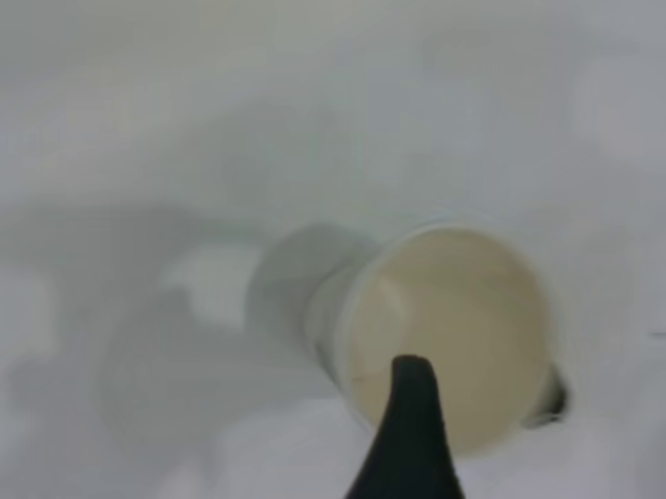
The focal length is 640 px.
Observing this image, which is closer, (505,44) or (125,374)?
(125,374)

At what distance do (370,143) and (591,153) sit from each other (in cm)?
14.7

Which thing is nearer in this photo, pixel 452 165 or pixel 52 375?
pixel 52 375

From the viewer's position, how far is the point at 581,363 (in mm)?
397

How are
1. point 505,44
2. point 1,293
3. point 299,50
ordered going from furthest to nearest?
1. point 505,44
2. point 299,50
3. point 1,293

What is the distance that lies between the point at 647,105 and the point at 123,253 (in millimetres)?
338

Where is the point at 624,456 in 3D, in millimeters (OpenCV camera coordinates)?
(178, 126, 404)

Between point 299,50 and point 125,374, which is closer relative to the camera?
point 125,374

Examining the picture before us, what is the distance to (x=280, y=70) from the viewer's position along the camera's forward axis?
350 millimetres

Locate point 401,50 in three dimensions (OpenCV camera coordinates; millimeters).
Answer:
(35, -120, 370)

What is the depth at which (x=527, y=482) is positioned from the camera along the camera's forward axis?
388mm

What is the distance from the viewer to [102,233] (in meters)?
0.32

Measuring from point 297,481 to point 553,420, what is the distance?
0.522ft

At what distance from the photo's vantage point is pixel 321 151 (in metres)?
0.35

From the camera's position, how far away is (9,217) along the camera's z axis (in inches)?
12.20

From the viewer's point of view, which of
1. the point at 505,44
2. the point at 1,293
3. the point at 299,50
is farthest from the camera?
the point at 505,44

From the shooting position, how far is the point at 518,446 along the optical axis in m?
0.39

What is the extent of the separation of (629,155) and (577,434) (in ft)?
0.59

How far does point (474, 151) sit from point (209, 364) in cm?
19.6

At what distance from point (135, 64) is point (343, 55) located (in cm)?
11.2

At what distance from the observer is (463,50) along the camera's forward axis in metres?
0.38

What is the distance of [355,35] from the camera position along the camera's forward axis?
36.3cm

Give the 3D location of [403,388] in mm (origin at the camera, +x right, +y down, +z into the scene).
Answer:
(11, 23, 110)
